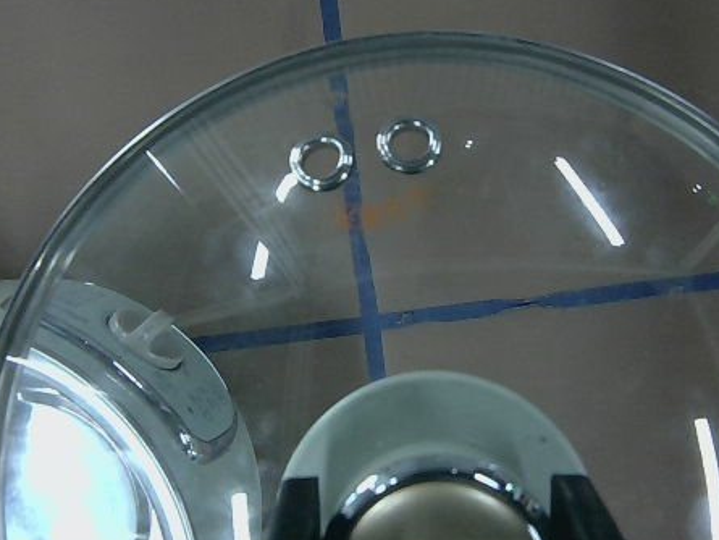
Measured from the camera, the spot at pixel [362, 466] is 0.14 m away.
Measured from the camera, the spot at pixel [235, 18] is 0.42 m away.
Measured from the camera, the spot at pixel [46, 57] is 0.43 m away.
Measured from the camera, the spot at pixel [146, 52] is 0.43 m away.
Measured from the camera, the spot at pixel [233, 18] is 0.42 m away.
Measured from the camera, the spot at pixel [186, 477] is 0.33 m away.
